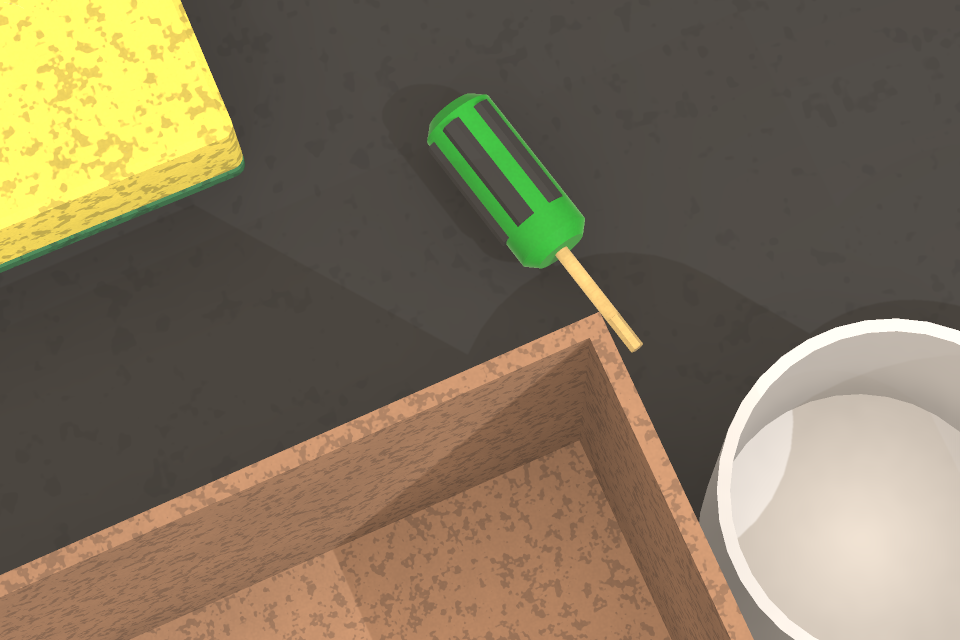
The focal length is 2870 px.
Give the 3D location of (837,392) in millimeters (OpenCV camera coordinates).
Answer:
(90, 18, 725)

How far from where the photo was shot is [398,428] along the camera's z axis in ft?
2.024

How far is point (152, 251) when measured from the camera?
0.744 m

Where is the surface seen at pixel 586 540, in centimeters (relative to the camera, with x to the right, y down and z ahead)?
(2.7, 5.6, 72.2)

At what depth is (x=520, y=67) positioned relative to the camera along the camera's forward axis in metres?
0.754

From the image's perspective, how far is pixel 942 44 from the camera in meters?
0.754

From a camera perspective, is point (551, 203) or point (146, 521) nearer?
point (146, 521)

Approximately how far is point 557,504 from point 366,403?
0.183 feet

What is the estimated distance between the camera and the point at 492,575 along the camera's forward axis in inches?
28.36

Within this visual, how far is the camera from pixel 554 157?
748 millimetres

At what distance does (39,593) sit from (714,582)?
145mm

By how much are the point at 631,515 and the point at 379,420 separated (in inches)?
3.80

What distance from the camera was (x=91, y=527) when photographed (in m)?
0.728

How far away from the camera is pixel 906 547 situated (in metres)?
0.719

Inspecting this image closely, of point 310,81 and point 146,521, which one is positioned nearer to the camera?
point 146,521

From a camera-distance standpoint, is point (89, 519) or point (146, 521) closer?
point (146, 521)

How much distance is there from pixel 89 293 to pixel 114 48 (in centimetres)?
6.6

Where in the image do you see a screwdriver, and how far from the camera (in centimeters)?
(515, 192), 72.5 centimeters
